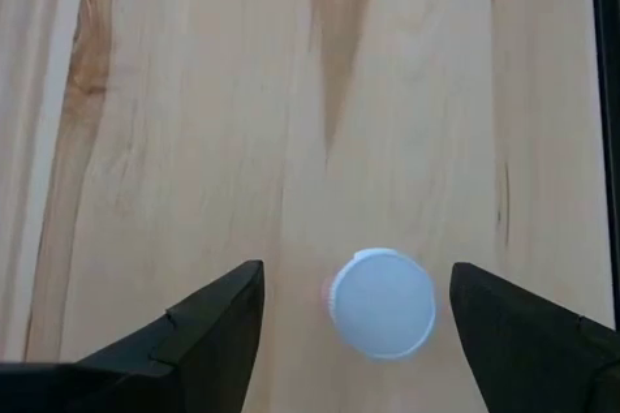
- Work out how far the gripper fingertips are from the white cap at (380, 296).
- 5 mm
